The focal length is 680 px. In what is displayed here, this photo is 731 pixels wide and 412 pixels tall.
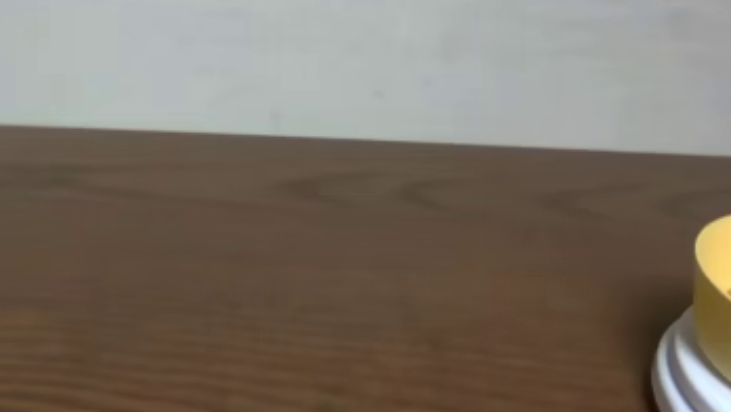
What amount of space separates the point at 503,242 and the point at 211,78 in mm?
291

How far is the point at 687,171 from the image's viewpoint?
607 mm

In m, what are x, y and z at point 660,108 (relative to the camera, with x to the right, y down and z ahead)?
(0.255, -0.084, 0.614)

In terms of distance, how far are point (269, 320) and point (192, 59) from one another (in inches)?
11.54

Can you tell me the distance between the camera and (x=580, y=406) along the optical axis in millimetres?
343

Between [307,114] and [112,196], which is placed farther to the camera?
[307,114]

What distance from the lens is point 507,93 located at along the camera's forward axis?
60.6cm

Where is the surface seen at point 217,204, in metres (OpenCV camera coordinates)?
(-0.111, 0.000, 0.503)

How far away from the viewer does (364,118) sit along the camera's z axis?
614 millimetres

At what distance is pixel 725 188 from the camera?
0.581 meters

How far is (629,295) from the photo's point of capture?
434 mm

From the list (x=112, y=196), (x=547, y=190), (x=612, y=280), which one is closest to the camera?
(x=612, y=280)

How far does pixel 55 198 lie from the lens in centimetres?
49.4

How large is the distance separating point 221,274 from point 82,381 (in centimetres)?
11.5

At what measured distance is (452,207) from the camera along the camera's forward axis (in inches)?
20.57

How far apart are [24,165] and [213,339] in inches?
11.05

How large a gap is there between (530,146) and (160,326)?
385mm

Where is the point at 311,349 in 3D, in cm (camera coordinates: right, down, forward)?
(-2.9, 7.8, 36.5)

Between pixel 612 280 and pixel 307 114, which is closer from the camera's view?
pixel 612 280

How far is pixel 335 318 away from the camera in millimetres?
391

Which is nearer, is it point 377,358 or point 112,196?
point 377,358

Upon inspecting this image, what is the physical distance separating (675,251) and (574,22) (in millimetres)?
209

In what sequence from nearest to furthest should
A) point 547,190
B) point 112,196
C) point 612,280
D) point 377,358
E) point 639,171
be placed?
point 377,358 < point 612,280 < point 112,196 < point 547,190 < point 639,171
